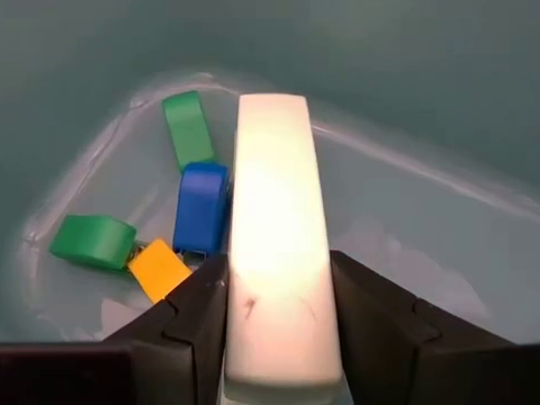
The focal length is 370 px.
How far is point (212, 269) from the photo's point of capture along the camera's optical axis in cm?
8.9

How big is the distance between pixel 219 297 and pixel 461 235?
0.13m

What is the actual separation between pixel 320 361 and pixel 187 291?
0.110 ft

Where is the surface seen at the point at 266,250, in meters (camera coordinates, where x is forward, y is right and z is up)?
(0.098, -0.001, -0.013)

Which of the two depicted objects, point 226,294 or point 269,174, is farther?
point 269,174

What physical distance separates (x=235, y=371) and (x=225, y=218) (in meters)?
0.08

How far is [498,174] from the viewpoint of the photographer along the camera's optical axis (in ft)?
0.55

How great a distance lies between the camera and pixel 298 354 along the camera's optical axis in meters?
0.08

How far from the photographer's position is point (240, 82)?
198 millimetres

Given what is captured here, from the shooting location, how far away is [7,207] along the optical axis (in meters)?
0.15

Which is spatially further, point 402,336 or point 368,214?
point 368,214

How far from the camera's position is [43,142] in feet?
0.53

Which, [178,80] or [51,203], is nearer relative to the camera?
[51,203]

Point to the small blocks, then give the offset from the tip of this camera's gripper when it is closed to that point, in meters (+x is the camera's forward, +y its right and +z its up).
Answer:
(182, 197), offset (0.036, -0.037, 0.021)

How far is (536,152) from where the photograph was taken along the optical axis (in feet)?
0.51

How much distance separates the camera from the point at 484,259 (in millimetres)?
161

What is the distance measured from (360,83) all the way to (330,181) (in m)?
0.05

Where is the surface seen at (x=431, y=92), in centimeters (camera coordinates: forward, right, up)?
(15.6, 6.6, 4.5)
